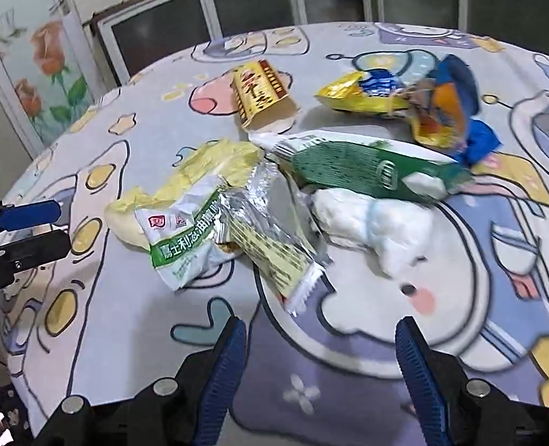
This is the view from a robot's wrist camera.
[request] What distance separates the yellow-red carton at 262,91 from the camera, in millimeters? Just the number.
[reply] 330
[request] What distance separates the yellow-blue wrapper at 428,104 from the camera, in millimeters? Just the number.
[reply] 238
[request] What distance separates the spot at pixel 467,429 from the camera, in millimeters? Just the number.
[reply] 56
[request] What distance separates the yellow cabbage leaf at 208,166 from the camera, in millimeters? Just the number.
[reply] 307
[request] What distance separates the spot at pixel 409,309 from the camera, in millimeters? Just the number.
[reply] 180
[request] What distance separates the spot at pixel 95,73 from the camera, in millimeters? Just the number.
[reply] 1748
